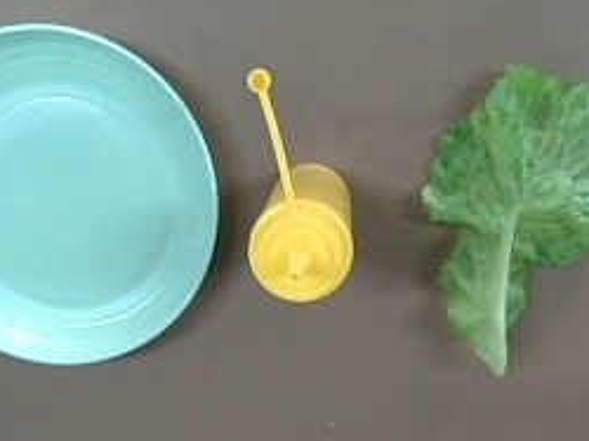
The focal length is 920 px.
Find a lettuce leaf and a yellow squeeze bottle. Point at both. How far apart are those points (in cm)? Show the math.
Lettuce leaf: pixel (538, 175), depth ≈ 52.2 cm
Yellow squeeze bottle: pixel (302, 232), depth ≈ 40.5 cm
Difference in the image plane ≈ 14.0 cm
Depth difference = 52.2 - 40.5 = 11.7 cm
Distance = √(difference in the image plane² + depth difference²) = √(14.0² + 11.7²) = 18.2 cm
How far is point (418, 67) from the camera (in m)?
0.525
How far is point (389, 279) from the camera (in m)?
0.562
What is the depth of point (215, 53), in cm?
52.8
